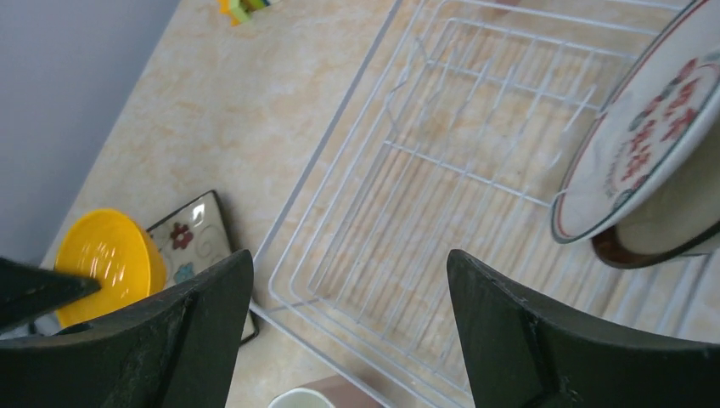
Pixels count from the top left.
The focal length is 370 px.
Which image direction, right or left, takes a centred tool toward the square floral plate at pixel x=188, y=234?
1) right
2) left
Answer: 2
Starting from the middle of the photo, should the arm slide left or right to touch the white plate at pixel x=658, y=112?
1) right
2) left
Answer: 1
